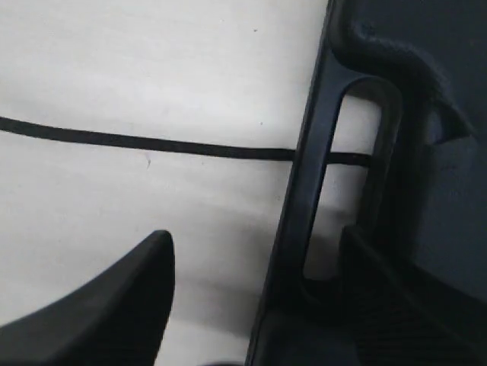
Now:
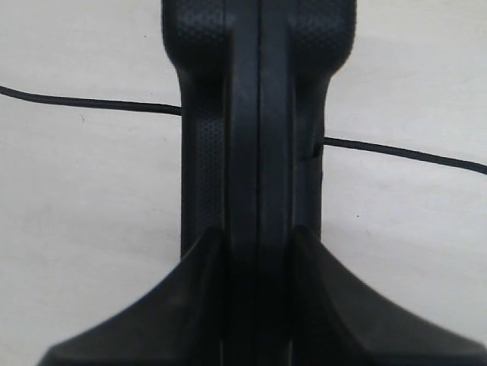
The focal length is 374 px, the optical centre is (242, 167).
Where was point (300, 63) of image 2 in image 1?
moved
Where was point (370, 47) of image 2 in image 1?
out of view
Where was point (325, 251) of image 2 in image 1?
on the gripper
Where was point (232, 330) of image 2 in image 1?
moved
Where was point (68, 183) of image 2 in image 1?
hidden
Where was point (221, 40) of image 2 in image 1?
moved
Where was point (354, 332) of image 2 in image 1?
on the gripper
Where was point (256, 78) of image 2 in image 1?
moved
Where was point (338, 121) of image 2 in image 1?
out of view
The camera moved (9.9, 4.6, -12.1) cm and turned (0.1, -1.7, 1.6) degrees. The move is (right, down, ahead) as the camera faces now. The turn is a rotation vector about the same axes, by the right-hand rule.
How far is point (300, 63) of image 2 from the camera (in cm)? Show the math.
In image 1: it moved, so can't triangulate
Depth by eye ≈ 11.5 cm
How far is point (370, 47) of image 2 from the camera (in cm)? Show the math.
In image 1: out of view, so can't triangulate
Depth by eye ≈ 31.4 cm
